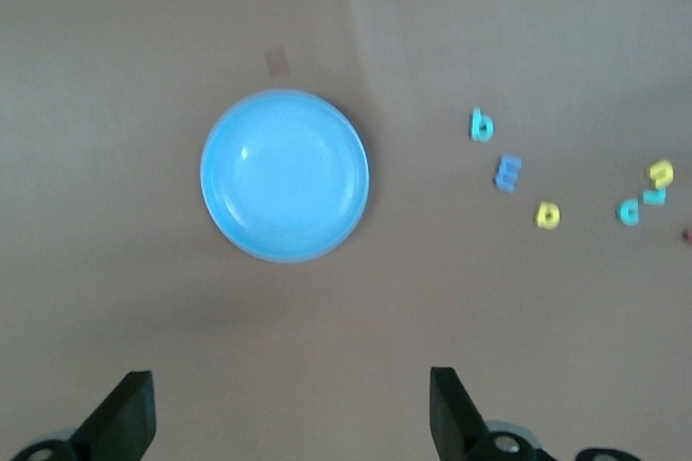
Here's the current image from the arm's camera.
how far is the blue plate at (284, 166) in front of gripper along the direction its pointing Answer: 16.0 in from the fingertips.
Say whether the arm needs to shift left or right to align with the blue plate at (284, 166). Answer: Pretty sure it's left.
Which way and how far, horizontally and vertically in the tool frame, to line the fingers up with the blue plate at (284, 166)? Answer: The gripper should go 1.5 in to the left and 2.7 in up.
